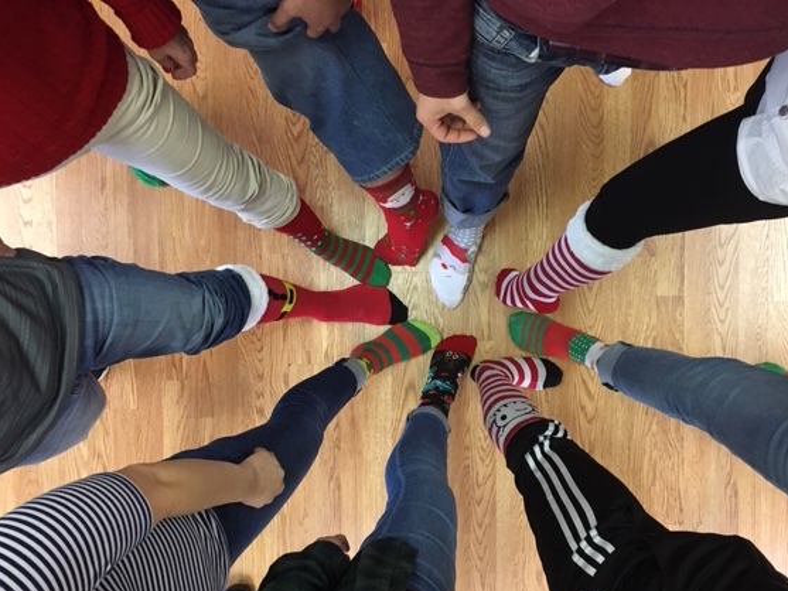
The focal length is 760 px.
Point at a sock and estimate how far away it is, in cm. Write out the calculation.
Location: (333, 304)
Endpoints: (269, 300), (406, 308)
Span in the image = sqrt((406 - 269)**2 + (308 - 300)**2) = 137 px
Actual span ~ 31.0 cm
Depth = focal length * actual span / span in the image = 760 * 31.0 / 137 = 172.0 cm
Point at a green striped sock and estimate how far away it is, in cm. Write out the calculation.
Location: (552, 338)
Endpoints: (508, 324), (600, 354)
Span in the image = sqrt((600 - 508)**2 + (354 - 324)**2) = 97 px
Actual span ~ 21.4 cm
Depth = focal length * actual span / span in the image = 760 * 21.4 / 97 = 167.7 cm
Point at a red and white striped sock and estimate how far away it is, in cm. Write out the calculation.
Location: (562, 269)
Endpoints: (501, 300), (640, 243)
Span in the image = sqrt((640 - 501)**2 + (300 - 243)**2) = 150 px
Actual span ~ 28.9 cm
Depth = focal length * actual span / span in the image = 760 * 28.9 / 150 = 146.4 cm
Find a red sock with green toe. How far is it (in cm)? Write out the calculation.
Location: (335, 248)
Endpoints: (292, 219), (388, 280)
Span in the image = sqrt((388 - 292)**2 + (280 - 219)**2) = 114 px
Actual span ~ 25.0 cm
Depth = focal length * actual span / span in the image = 760 * 25.0 / 114 = 166.7 cm
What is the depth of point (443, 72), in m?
1.012
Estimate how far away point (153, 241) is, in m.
1.753
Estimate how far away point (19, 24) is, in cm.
103.1
